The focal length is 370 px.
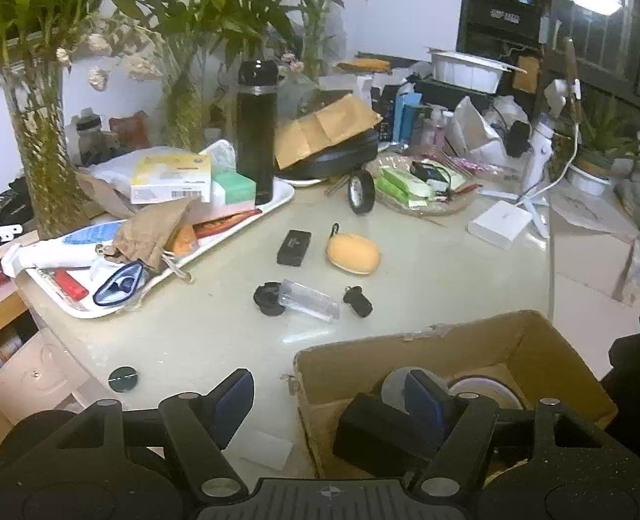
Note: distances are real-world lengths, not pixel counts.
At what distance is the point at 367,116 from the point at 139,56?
0.447 m

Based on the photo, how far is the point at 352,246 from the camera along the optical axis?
45.2 cm

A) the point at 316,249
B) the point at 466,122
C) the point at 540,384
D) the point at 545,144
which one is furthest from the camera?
the point at 466,122

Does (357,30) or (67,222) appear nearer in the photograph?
(67,222)

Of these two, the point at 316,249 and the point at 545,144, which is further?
the point at 545,144

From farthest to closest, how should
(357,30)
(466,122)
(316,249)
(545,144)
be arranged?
(357,30)
(466,122)
(545,144)
(316,249)

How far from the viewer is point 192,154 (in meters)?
0.560

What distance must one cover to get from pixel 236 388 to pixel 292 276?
0.336 m

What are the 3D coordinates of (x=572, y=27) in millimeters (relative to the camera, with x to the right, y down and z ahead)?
(1475, -1441, 1497)

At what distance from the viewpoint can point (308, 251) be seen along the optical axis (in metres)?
0.510

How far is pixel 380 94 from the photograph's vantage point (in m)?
0.853

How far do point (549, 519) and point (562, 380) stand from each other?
29.2 cm

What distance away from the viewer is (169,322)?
14.92 inches

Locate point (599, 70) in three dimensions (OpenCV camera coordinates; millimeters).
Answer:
(1611, -1165, 1502)

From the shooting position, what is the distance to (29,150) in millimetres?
368

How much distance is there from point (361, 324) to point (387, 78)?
755mm

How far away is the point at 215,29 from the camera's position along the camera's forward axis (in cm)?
50.9

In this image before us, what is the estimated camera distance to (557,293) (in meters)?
1.220

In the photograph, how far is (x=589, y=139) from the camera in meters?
1.371

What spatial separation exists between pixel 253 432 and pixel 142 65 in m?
0.328

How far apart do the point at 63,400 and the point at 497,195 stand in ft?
3.440

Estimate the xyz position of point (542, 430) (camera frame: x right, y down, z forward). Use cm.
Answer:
(5.2, 3.9, 6.9)

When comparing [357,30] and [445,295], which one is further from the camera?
[357,30]
